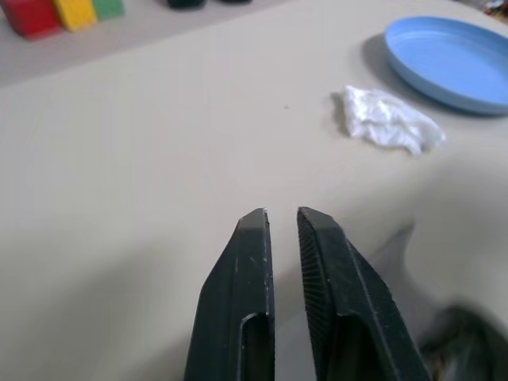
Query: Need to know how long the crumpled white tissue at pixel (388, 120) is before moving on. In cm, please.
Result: 10.0 centimeters.
